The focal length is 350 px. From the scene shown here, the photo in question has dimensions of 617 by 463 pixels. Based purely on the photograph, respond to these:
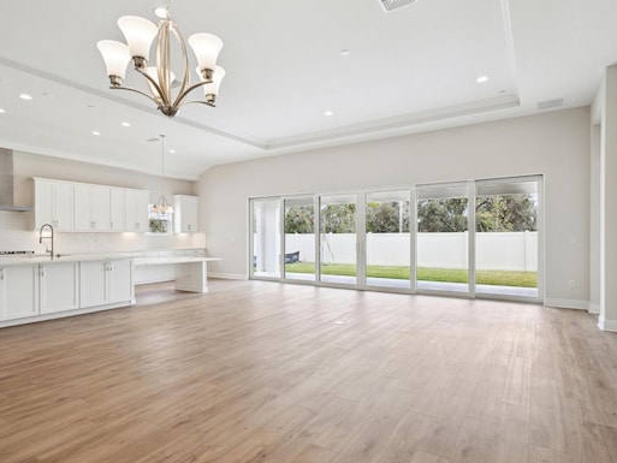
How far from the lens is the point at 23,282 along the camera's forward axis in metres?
4.71

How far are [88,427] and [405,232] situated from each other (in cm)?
651

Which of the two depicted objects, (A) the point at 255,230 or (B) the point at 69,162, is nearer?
(B) the point at 69,162

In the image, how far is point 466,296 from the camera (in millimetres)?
6736

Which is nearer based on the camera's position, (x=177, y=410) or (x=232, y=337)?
(x=177, y=410)

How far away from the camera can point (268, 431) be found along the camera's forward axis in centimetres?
216

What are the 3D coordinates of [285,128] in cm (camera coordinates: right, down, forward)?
(-48, -215, 740)

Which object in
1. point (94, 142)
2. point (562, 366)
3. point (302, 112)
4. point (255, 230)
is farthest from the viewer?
point (255, 230)

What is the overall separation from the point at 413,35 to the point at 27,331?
19.3ft

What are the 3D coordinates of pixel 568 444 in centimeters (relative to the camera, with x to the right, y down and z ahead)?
(150, 123, 204)

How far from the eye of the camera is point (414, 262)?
7334 mm

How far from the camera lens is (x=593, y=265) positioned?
565 centimetres

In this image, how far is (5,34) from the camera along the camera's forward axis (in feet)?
12.2

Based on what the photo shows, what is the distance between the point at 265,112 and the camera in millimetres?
6381

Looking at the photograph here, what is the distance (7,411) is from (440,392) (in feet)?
10.2

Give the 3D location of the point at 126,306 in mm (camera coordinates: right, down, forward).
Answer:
(-3152, 1297, 6024)

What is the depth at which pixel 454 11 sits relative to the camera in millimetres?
3533

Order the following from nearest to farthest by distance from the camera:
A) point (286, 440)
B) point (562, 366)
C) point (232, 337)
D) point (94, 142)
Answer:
1. point (286, 440)
2. point (562, 366)
3. point (232, 337)
4. point (94, 142)

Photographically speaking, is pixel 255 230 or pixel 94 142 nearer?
pixel 94 142

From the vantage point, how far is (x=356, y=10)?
11.5ft

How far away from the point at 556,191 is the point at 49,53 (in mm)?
7604

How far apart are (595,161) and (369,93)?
12.2ft

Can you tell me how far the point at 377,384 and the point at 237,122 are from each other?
18.4 ft
